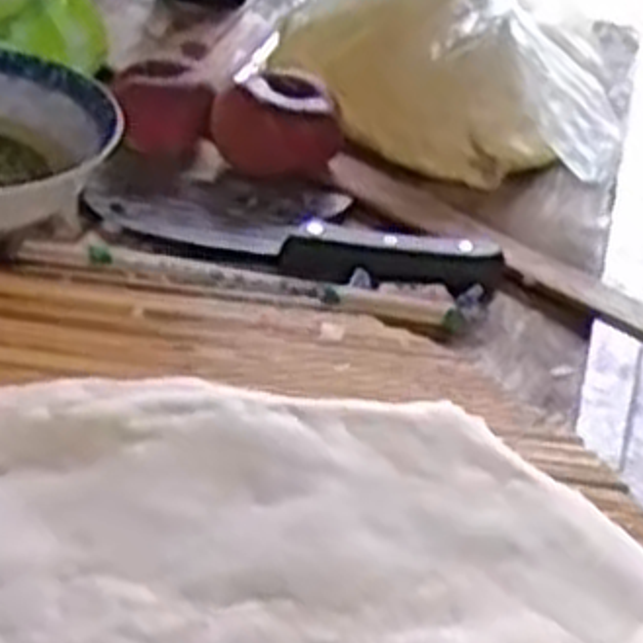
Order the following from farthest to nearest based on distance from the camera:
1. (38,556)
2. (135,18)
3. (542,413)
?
(135,18)
(542,413)
(38,556)

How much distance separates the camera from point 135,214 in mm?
844

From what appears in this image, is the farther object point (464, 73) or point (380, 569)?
point (464, 73)

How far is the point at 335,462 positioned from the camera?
0.620 m

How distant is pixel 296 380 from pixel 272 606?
0.553 feet

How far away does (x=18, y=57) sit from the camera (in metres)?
0.902

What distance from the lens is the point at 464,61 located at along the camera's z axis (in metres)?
0.927

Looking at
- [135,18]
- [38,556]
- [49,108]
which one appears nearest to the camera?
[38,556]

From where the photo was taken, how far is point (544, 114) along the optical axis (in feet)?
2.998

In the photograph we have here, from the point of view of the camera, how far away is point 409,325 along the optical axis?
75.8 cm

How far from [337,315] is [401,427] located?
12.5 centimetres

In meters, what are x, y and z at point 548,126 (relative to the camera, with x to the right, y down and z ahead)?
(0.138, -0.119, 0.900)

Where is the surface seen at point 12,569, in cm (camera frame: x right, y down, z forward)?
(-11.4, 9.2, 54.9)

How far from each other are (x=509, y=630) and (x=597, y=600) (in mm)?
38

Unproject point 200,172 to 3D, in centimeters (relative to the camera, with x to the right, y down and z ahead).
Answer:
(-7.4, -9.1, 90.1)

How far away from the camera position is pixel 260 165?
0.902m

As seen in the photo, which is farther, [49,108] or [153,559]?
[49,108]

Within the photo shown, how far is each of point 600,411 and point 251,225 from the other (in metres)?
0.883

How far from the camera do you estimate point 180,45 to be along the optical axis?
3.604 feet

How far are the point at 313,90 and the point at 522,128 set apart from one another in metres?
0.135

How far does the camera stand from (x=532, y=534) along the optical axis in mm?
586

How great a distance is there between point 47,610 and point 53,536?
39 mm

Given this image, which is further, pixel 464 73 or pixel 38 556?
pixel 464 73
